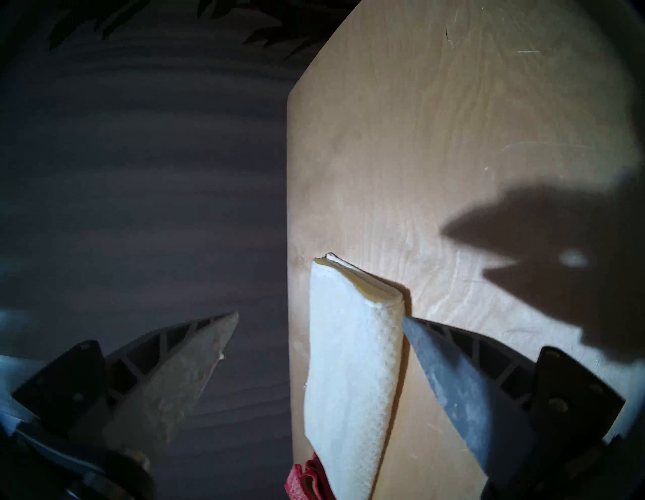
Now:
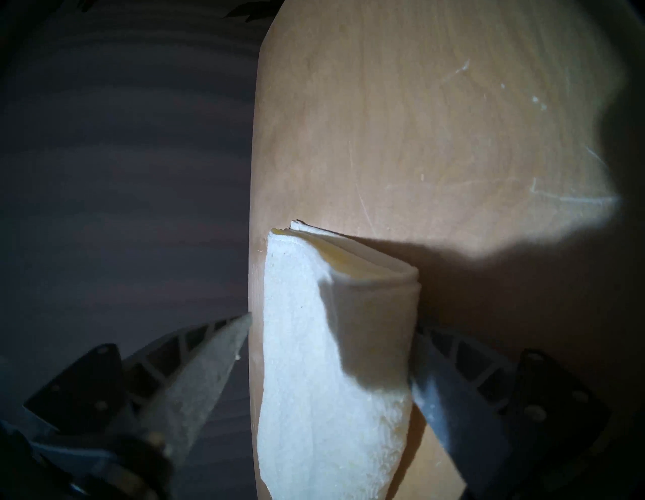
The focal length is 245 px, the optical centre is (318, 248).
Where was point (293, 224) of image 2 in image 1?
[329, 256]
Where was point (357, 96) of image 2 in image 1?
[368, 189]
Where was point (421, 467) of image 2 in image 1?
[407, 397]
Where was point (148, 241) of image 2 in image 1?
[190, 251]
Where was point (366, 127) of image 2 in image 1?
[373, 212]
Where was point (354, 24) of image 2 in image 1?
[365, 135]
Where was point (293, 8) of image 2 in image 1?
[316, 82]
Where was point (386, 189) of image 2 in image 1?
[384, 250]
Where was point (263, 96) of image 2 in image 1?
[294, 145]
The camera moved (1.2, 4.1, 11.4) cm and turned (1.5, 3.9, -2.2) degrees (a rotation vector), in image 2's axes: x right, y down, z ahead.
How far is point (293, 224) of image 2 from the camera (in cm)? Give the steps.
In image 1: (329, 256)
Lens distortion: small
Corrected for the turn = (329, 256) rotated by (-1.5, -3.9, 2.2) degrees = (312, 263)
Parallax in y = 263 - 224 = 39 px
Pixels from centre = 263 - 248 = 15 px
Depth = (focal length × move down - pixels from centre × move ahead) / parallax = (245 × 4.1 - 15 × 11.4) / 39 = (1004.5 - 171) / 39 = 833.5 / 39 = 21.4 cm
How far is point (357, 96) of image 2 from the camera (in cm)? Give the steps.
In image 1: (368, 189)
Lens distortion: too large to triangulate
Depth by eye ≈ 14.2 cm
